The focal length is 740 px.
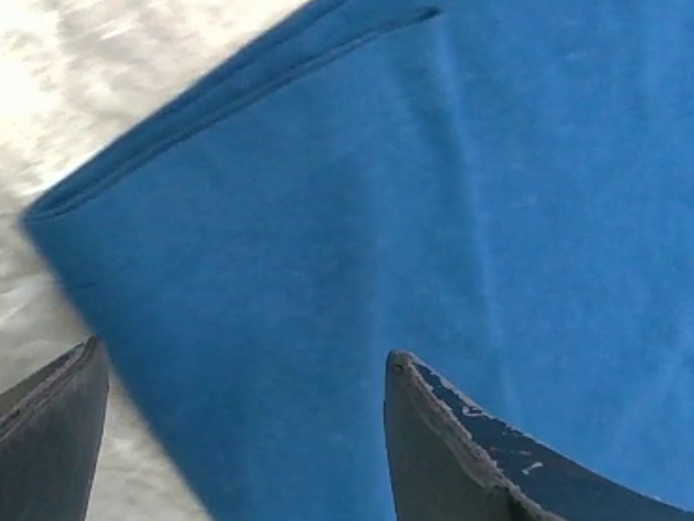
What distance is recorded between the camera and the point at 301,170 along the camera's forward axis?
20.2 cm

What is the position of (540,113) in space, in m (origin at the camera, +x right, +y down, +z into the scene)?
(0.064, -0.049, 0.253)

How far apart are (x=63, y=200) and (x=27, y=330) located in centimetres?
3.2

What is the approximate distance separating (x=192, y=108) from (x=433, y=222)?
0.285 feet

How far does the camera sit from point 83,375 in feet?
0.409

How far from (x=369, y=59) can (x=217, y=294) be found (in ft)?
0.255

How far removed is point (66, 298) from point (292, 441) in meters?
0.081

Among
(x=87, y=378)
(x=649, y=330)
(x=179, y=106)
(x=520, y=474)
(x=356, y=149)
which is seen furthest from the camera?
(x=649, y=330)

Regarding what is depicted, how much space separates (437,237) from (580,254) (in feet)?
0.233

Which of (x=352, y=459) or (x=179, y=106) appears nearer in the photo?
(x=179, y=106)

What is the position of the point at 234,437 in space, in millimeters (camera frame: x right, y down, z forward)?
(-32, 50, 204)

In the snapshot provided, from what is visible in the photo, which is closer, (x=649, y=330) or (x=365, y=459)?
(x=365, y=459)

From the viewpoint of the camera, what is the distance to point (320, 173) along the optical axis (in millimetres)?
205

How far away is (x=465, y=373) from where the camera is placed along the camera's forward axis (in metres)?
0.252

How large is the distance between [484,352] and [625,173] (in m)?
0.089

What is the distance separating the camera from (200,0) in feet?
0.591

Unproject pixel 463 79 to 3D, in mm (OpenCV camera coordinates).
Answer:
(35, -55, 231)

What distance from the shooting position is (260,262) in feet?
0.654

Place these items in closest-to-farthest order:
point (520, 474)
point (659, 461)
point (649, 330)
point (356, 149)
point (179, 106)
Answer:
point (520, 474) → point (179, 106) → point (356, 149) → point (649, 330) → point (659, 461)

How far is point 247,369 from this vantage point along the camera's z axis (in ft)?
0.666

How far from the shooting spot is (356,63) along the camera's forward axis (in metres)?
0.205

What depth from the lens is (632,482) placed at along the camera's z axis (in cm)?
32.5

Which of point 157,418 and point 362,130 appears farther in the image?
point 362,130
